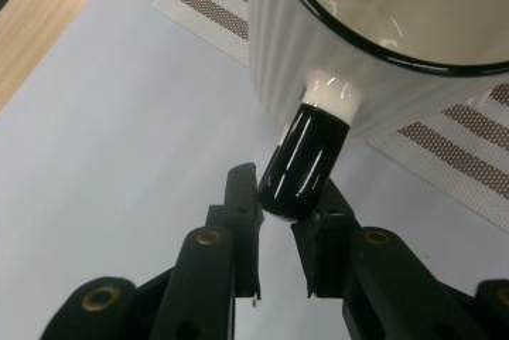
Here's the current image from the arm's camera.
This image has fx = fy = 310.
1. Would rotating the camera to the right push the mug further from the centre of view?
no
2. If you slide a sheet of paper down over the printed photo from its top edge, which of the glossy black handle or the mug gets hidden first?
the mug
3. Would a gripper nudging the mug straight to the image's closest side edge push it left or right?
right
